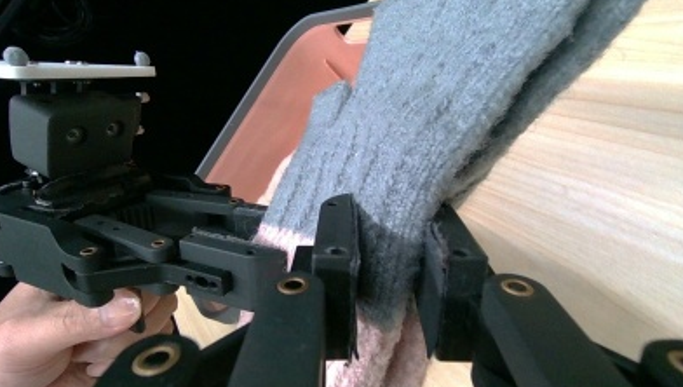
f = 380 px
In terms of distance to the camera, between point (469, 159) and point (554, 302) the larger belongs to point (469, 159).
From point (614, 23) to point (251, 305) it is 130 millimeters.
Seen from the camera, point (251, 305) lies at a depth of 134 millimeters.
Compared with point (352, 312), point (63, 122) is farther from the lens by 85 millimeters.
